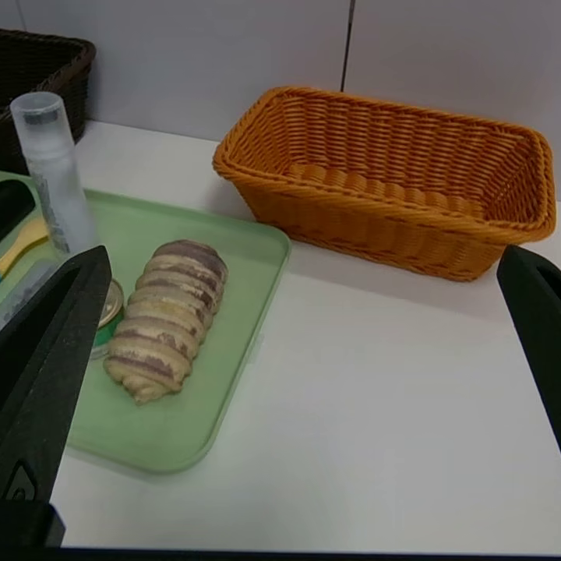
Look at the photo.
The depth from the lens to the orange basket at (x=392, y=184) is 57.5 cm.
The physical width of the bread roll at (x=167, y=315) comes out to 6.7 cm.
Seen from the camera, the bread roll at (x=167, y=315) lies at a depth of 37.5 cm.
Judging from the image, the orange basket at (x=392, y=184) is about 28.6 cm long.
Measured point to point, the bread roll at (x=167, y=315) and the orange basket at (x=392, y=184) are 32.7 cm apart.
